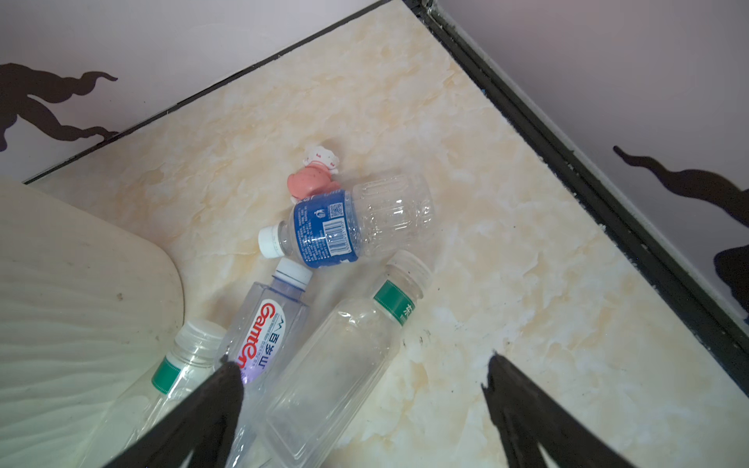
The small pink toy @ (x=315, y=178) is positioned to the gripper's left.
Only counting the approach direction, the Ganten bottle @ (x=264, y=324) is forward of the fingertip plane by 0.10 m.
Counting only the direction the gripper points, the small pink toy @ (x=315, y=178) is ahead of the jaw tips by 0.20 m.
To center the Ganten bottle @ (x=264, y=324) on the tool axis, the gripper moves 0.08 m to the left and 0.08 m down.
